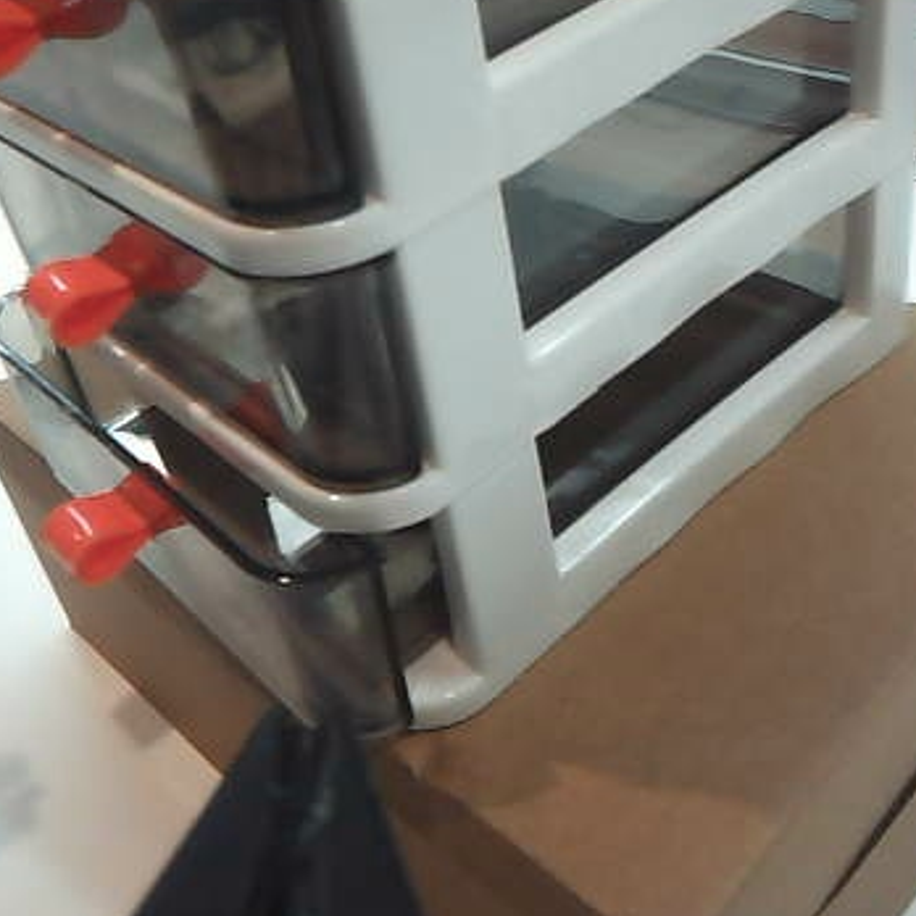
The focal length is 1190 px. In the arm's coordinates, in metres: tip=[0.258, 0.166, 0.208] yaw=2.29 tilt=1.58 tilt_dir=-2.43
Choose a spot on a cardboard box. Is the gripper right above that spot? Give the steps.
Cardboard box: pixel (804, 667)
Where the gripper would land: below the picture
Error right in the picture ≈ 0.064 m
Error up in the picture ≈ 0.088 m
Picture right, in the arm's axes = (cos(yaw), sin(yaw)) = (cos(2.29), sin(2.29)) = (-0.659, 0.752)
Picture up, in the arm's axes = (-sin(yaw), cos(yaw)) = (-0.752, -0.659)
Move = error right * picture right + error up * picture up = 0.064 * (-0.659, 0.752) + 0.088 * (-0.752, -0.659) = (-0.108, -0.010) m
Goal = tip + move = (0.258, 0.166) + (-0.108, -0.010) = (0.150, 0.156) m
Distance to move = sqrt((-0.108)^2 + (-0.010)^2) = 0.108 m
Lined up (within 0.02 m)? 0.108 >= 0.02, so no
